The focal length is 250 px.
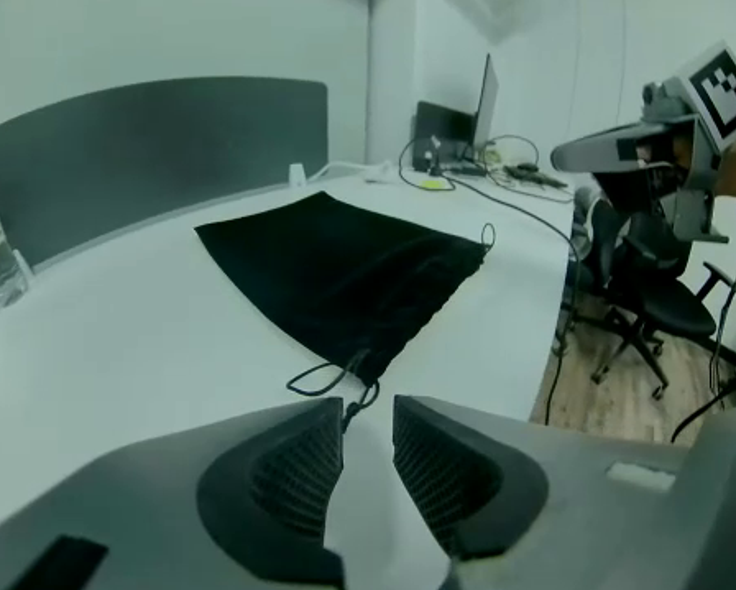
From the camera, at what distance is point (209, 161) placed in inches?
15.67

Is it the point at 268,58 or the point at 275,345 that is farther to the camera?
the point at 268,58

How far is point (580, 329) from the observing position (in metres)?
1.258

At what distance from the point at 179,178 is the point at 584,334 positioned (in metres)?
1.931

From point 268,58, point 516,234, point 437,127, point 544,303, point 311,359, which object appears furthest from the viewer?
point 437,127

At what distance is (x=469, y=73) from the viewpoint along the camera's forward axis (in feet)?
3.167

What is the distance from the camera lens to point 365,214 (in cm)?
37.8

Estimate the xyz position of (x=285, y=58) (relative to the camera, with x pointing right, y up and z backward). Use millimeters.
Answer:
(-270, 739, -566)

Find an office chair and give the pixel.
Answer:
[662, 309]

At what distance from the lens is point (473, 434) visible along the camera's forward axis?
0.071 metres

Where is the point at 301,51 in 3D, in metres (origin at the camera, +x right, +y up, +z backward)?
(-0.226, 0.791, -0.585)

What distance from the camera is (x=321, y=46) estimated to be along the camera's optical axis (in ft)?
2.018

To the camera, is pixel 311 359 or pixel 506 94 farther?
pixel 506 94

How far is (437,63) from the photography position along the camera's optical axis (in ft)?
2.543

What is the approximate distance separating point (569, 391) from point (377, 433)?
130.1 cm

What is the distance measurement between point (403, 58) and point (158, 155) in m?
0.908

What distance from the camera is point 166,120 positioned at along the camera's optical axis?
11.92 inches

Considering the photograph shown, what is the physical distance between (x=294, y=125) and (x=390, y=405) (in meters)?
0.596
